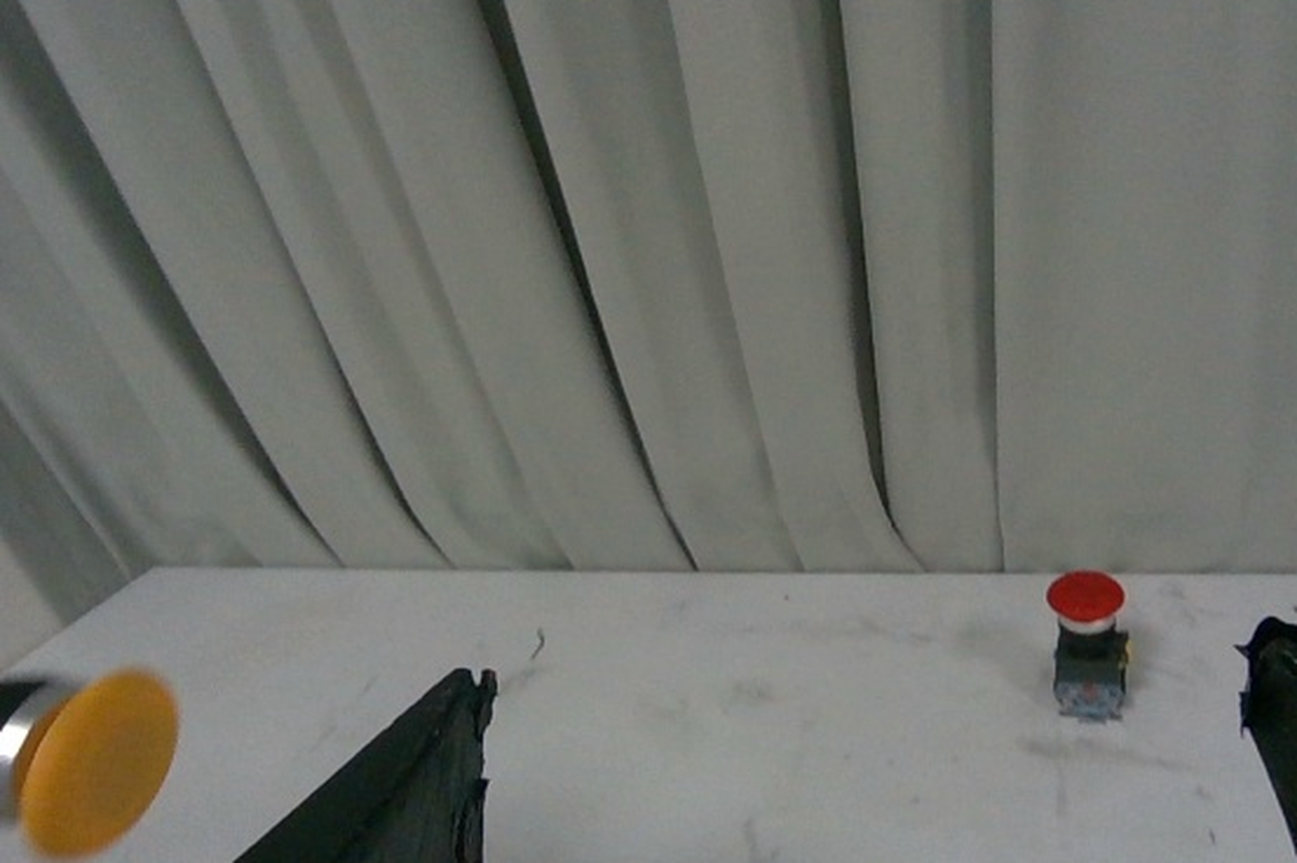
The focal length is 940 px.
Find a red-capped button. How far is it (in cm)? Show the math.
Location: (1087, 594)
Edge pixels: (1047, 596), (1124, 596)
Apparent span = 1124 - 1047 = 77 px
Actual span: about 3.7 cm
Depth = focal length * actual span / apparent span = 940 * 3.7 / 77 = 45.2 cm
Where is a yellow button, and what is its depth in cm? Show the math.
Location: (90, 779)
Edge pixels: (49, 715), (143, 809)
Apparent span = sqrt((143 - 49)^2 + (809 - 715)^2) = 133 px
Actual span: about 2.8 cm
Depth = focal length * actual span / apparent span = 940 * 2.8 / 133 = 19.8 cm
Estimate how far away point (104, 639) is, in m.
0.81
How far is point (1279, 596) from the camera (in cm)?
54.6
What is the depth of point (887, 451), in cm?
57.5
